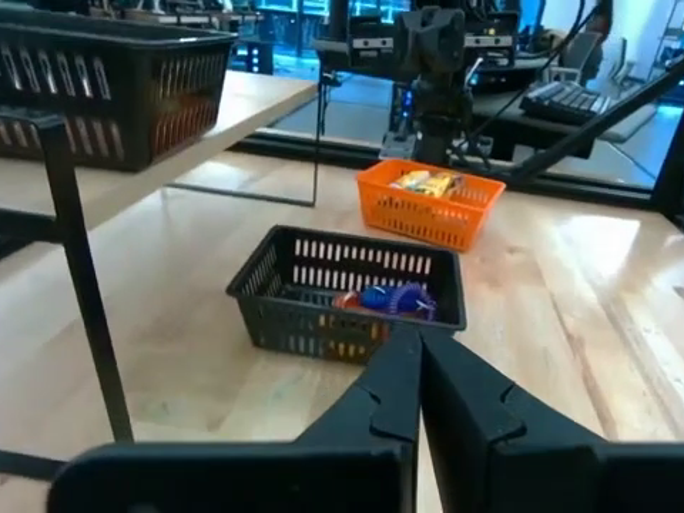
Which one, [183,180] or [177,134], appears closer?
[177,134]

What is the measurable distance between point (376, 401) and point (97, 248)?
468mm

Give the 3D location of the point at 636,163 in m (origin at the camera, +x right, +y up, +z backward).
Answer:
(0.530, 0.168, -0.791)

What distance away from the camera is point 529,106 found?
923 mm

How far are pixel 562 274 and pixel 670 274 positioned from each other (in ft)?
0.460

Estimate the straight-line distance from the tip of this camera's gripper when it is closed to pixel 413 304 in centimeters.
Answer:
24.7

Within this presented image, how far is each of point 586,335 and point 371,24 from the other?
39.3 centimetres

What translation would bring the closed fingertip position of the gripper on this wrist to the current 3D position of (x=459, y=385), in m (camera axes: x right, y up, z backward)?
(0.001, -0.001, 0.035)

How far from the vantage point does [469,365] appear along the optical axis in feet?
0.264

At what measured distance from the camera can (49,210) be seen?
0.176 m

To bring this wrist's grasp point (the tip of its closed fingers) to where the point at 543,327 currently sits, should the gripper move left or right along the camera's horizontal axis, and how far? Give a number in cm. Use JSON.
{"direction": "right", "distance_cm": 16.2}

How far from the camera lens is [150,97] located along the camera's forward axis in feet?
0.673

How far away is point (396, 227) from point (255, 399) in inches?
11.42

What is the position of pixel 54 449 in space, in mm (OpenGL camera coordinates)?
(-160, -108, -265)

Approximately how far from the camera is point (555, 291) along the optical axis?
45.1 cm

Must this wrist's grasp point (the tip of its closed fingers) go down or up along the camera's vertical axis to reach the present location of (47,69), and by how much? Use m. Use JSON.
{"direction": "up", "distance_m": 0.093}

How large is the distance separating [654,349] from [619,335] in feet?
0.096

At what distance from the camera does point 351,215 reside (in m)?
0.585

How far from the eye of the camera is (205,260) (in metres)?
0.461

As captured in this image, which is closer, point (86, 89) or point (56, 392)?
point (86, 89)

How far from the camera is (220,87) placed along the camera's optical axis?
28.0cm

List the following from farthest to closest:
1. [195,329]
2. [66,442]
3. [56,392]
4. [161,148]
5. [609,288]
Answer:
[609,288] > [195,329] > [56,392] > [66,442] > [161,148]

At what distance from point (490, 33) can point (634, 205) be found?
399 mm

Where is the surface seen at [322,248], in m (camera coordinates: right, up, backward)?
(-0.016, 0.007, -0.403)

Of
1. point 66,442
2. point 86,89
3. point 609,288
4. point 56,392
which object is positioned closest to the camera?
point 86,89

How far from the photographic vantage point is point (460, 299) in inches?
12.46

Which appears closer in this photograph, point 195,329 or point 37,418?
point 37,418
